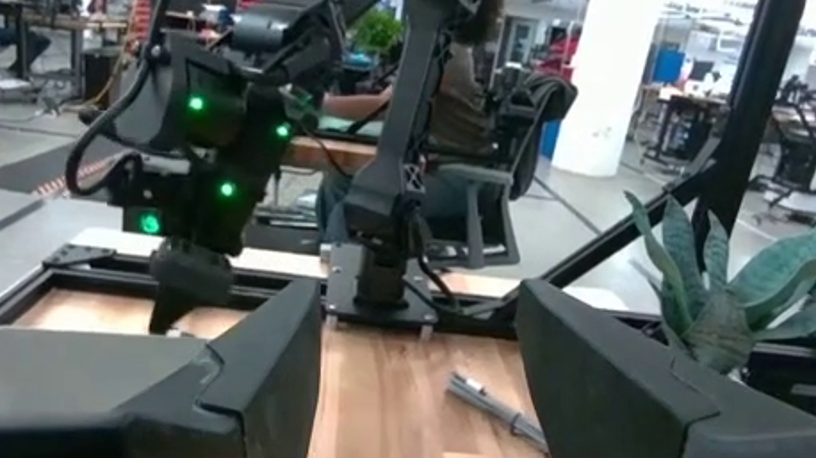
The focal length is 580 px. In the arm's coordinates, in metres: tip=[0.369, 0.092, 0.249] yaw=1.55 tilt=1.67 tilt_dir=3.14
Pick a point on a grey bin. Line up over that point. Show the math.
Grey bin: at (18, 371)
Spot straight below the gripper: below the picture
Error right in the picture ≈ -0.245 m
Error up in the picture ≈ 0.261 m
Picture right, in the arm's axes = (cos(yaw), sin(yaw)) = (cos(1.55), sin(1.55)) = (0.021, 1.000)
Picture up, in the arm's axes = (-sin(yaw), cos(yaw)) = (-1.000, 0.021)
Move = error right * picture right + error up * picture up = -0.245 * (0.021, 1.000) + 0.261 * (-1.000, 0.021) = (-0.266, -0.240) m
Target = tip + move = (0.369, 0.092) + (-0.266, -0.240) = (0.103, -0.148) m
Distance to move = sqrt((-0.266)^2 + (-0.240)^2) = 0.358 m
Already lined up (within 0.02 m)? 0.358 >= 0.02, so no
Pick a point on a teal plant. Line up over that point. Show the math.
Teal plant: at (727, 312)
Spot straight below the gripper: below the picture
Error right in the picture ≈ 0.271 m
Error up in the picture ≈ 0.309 m
Picture right, in the arm's axes = (cos(yaw), sin(yaw)) = (cos(1.55), sin(1.55)) = (0.021, 1.000)
Picture up, in the arm's axes = (-sin(yaw), cos(yaw)) = (-1.000, 0.021)
Move = error right * picture right + error up * picture up = 0.271 * (0.021, 1.000) + 0.309 * (-1.000, 0.021) = (-0.303, 0.277) m
Target = tip + move = (0.369, 0.092) + (-0.303, 0.277) = (0.066, 0.369) m
Distance to move = sqrt((-0.303)^2 + 0.277^2) = 0.411 m
Already lined up (within 0.02 m)? 0.411 >= 0.02, so no
